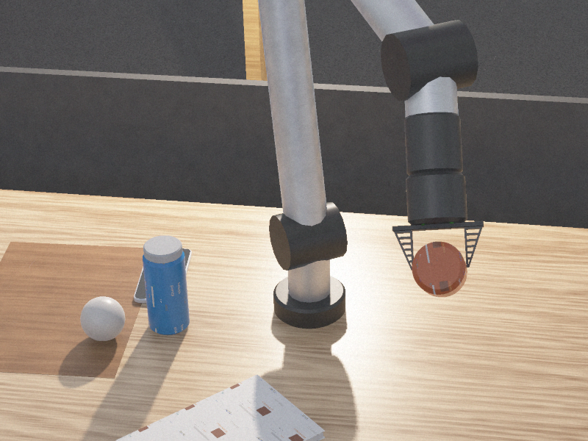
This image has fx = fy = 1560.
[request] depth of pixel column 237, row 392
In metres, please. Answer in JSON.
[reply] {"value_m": 2.20}
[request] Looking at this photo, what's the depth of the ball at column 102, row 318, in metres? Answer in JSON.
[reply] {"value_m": 2.29}
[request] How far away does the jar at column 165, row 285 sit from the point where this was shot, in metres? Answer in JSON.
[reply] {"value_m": 2.29}
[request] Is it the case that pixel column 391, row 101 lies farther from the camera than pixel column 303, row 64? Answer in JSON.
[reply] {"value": true}
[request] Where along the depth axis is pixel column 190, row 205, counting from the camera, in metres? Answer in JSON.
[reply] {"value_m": 2.66}
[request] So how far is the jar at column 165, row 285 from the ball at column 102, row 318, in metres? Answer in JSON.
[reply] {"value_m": 0.11}
